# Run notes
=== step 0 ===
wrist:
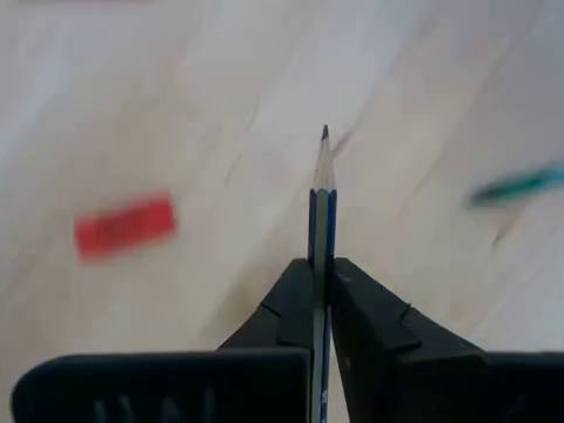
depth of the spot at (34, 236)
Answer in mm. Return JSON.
{"answer_mm": 204}
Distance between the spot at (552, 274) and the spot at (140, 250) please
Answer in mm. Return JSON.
{"answer_mm": 206}
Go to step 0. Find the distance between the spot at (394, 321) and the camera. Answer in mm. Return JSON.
{"answer_mm": 69}
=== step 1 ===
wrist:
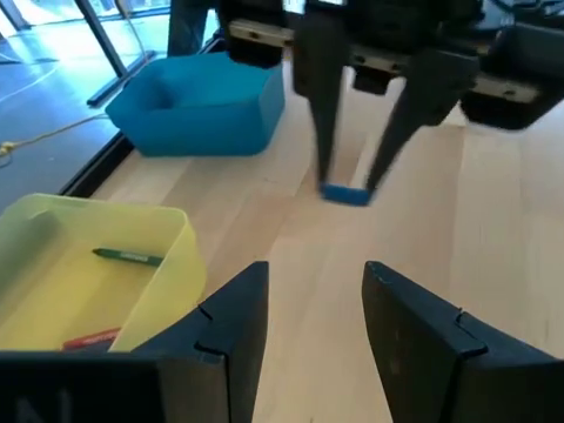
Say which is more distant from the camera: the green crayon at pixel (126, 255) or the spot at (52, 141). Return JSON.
{"answer": "spot at (52, 141)"}
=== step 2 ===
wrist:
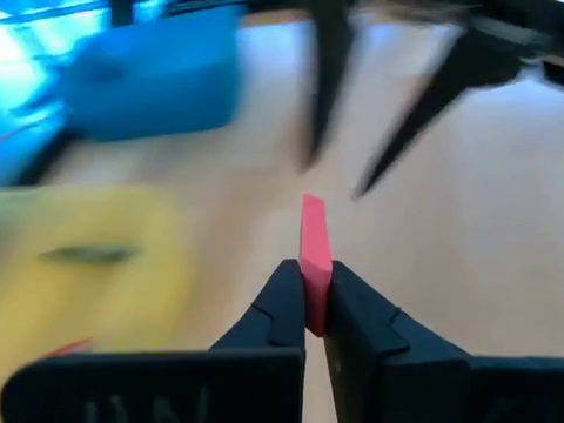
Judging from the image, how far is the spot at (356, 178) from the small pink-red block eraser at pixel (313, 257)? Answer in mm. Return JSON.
{"answer_mm": 208}
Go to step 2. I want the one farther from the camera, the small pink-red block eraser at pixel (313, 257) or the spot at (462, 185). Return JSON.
{"answer": "spot at (462, 185)"}
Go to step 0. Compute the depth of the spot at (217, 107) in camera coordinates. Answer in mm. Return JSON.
{"answer_mm": 204}
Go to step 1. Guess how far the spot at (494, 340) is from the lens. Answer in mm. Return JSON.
{"answer_mm": 62}
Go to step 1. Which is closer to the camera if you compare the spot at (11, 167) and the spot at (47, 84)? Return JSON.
{"answer": "spot at (11, 167)"}
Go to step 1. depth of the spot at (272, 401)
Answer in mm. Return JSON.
{"answer_mm": 242}
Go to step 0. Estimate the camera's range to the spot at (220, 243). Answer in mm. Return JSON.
{"answer_mm": 196}
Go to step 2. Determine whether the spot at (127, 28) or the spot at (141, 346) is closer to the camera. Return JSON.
{"answer": "spot at (141, 346)"}
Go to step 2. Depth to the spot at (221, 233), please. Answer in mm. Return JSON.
{"answer_mm": 290}
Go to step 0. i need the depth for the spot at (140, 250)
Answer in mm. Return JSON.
{"answer_mm": 198}
